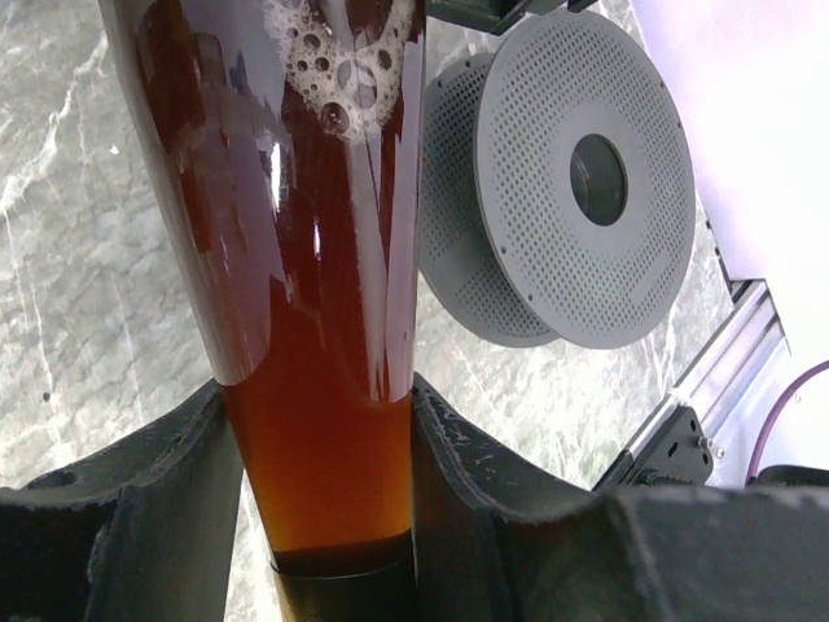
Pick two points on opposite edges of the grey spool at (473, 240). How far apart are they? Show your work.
Physical span ~ 17.2 cm
Endpoints: (437, 77), (496, 343)
Span in pixels = sqrt((496 - 437)**2 + (343 - 77)**2) = 272 px
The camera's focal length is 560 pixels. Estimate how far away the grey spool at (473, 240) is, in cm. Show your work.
Distance from the camera = focal length * physical span / span in pixels = 560 * 17.2 / 272 = 35.4 cm
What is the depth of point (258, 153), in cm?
8.2
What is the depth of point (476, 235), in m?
0.36
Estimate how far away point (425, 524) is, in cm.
10.4
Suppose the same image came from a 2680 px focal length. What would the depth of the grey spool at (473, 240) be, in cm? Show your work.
Distance from the camera = focal length * physical span / span in pixels = 2680 * 17.2 / 272 = 169.5 cm
